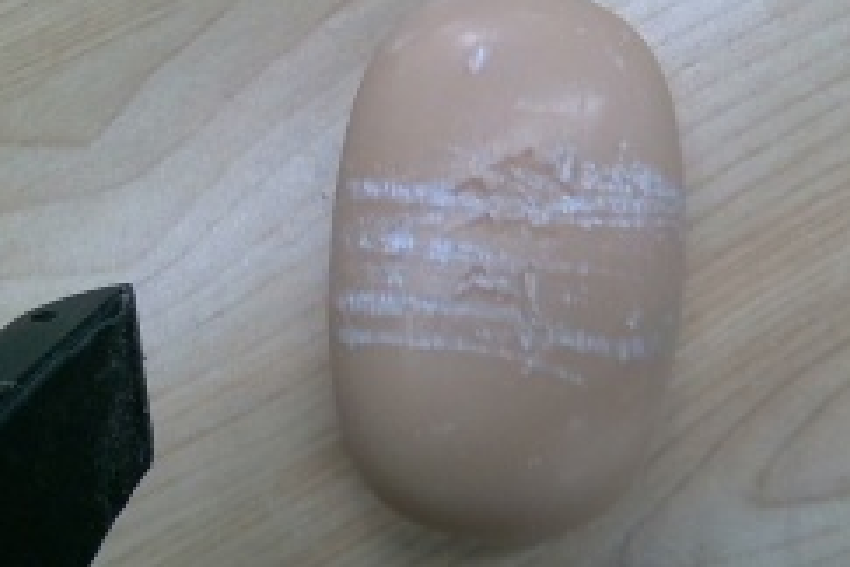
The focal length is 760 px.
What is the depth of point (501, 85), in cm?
12.0
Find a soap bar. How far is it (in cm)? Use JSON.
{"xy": [508, 183], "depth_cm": 11.8}
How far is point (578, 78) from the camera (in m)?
0.119
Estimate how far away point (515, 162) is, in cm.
11.8
